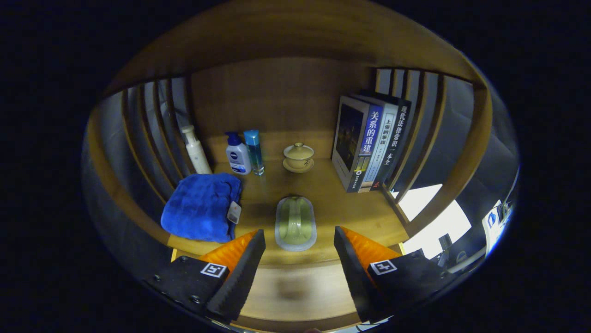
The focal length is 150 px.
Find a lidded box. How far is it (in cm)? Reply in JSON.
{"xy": [296, 224], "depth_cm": 23.3}
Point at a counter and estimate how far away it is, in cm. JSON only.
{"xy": [360, 212], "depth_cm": 31.5}
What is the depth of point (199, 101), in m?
0.33
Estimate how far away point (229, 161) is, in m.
0.41
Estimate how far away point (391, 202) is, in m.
0.32
